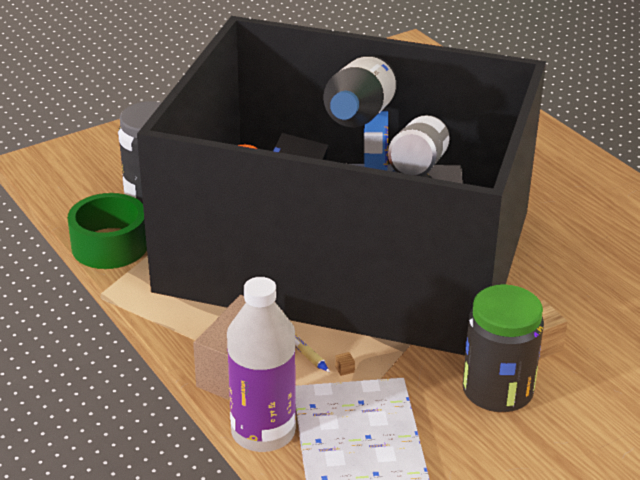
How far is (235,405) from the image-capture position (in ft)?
4.23

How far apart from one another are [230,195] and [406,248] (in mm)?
201

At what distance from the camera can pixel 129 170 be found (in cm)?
158.7

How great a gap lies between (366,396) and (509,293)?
188 millimetres

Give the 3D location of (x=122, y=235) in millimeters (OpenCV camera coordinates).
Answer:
(-237, -5, 1532)

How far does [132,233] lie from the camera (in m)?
1.54

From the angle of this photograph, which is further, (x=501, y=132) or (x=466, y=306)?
(x=501, y=132)

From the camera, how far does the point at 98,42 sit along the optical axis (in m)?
3.75

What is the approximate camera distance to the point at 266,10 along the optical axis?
393.1 cm

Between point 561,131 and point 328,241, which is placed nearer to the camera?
point 328,241

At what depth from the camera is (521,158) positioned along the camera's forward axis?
1436 mm

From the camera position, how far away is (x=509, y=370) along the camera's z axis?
131.6cm

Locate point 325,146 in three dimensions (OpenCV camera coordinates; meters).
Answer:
(0.007, -0.114, 1.559)

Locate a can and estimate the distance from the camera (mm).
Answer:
(418,146), 1381 mm

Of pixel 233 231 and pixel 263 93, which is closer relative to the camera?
pixel 233 231

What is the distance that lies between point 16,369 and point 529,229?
1.34 meters

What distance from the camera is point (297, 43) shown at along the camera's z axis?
63.06 inches

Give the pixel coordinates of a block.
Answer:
(345, 363)

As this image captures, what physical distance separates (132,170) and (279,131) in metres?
0.21
